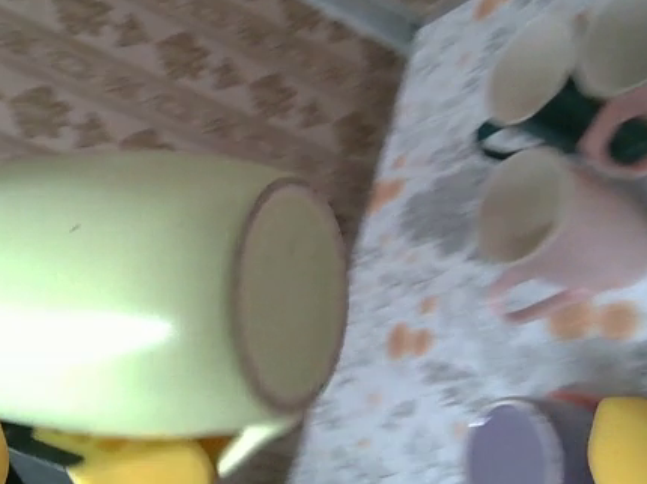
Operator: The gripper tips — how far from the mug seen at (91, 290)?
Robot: My estimate: 5.9 centimeters.
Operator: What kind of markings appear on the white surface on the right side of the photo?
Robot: The white surface is marked with blurry orange and grey blotches.
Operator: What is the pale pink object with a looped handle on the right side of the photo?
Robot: The pale pink object is a mug.
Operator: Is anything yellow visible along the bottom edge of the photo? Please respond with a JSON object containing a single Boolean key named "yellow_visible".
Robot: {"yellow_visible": true}
